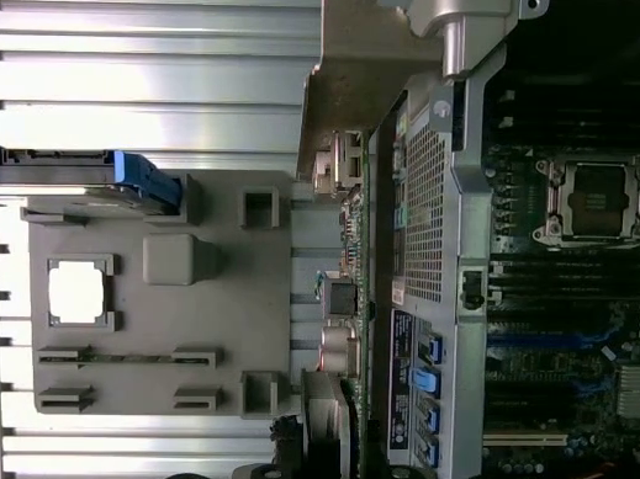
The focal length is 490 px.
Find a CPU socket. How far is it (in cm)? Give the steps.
Pixel: (598, 193)
Edge pixels: (594, 155), (594, 246)
Apparent span = 246 - 155 = 91 px
Physical span ≈ 7.4 cm
Depth = focal length * physical span / apparent span = 490 * 7.4 / 91 = 39.8 cm
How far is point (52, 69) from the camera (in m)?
0.40
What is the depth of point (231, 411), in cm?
41.6
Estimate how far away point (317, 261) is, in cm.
41.5
